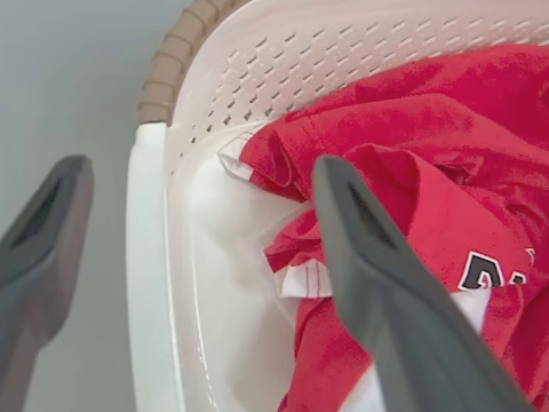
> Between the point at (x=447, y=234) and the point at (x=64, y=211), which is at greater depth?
The point at (x=447, y=234).
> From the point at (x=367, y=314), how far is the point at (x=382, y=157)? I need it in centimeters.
14.4cm.
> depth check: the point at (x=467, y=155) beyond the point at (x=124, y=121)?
No.
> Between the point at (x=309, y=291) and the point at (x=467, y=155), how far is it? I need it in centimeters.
8.5cm.
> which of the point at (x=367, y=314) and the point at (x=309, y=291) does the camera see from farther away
The point at (x=309, y=291).
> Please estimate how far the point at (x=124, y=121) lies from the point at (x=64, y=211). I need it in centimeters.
20.6cm.
